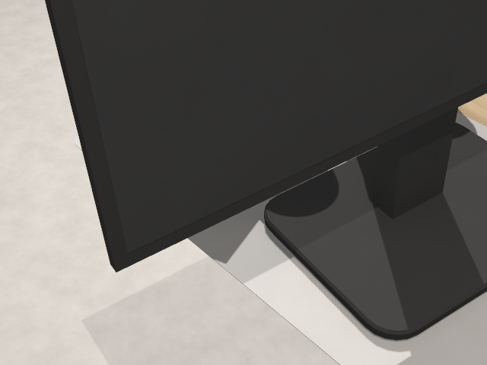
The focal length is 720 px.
(1) What is the distance between the camera and the surface at (81, 139)?
1) 17.5 centimeters
2) 35.9 centimeters
Solution: 2) 35.9 centimeters
(2) What is the true 3D distance from the surface at (141, 53) to the surface at (344, 167)?
1) 31.8 centimeters
2) 21.9 centimeters
Solution: 1) 31.8 centimeters
(3) How far away from the viewer does the surface at (141, 53) sit?
1) 21.6 centimeters
2) 87.8 centimeters
3) 34.4 centimeters
4) 55.0 centimeters
Solution: 3) 34.4 centimeters
